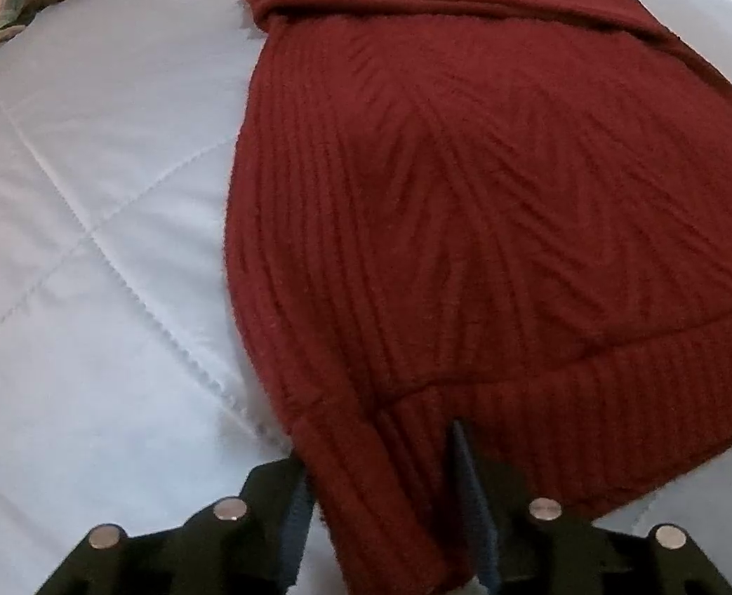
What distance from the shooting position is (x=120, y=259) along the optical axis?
16.6 centimetres

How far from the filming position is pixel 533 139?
0.18 metres

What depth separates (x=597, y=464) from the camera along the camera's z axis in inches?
4.45

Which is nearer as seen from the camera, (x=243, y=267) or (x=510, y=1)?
(x=243, y=267)

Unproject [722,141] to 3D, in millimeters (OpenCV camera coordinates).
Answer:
(233, -107, 198)

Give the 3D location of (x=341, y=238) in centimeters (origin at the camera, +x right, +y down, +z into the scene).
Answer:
(-0.9, -2.0, 15.0)

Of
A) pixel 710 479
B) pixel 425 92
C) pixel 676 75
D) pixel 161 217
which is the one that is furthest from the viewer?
pixel 676 75

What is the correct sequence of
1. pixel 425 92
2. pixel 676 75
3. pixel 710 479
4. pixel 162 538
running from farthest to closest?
pixel 676 75 > pixel 425 92 > pixel 710 479 > pixel 162 538

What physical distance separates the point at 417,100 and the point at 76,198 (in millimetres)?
188

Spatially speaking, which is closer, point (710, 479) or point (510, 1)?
point (710, 479)

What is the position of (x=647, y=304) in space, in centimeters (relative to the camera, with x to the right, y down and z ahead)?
(10.2, 0.2, 13.4)

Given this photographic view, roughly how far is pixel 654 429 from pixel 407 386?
3.40 inches

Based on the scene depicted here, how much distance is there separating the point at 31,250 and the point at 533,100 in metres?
0.28

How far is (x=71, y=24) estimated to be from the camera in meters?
0.42

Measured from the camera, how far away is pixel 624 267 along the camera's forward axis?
0.14m

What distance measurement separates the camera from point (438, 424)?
0.11 metres

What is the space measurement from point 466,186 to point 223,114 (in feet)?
0.49

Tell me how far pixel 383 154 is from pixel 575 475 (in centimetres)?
14.2

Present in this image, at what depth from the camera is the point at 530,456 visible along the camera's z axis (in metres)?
0.11

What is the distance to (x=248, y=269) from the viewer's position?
0.467 feet

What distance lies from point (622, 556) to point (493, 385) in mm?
64

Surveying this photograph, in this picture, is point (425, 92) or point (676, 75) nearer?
point (425, 92)

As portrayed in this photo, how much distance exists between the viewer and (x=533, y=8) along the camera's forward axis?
0.28 metres
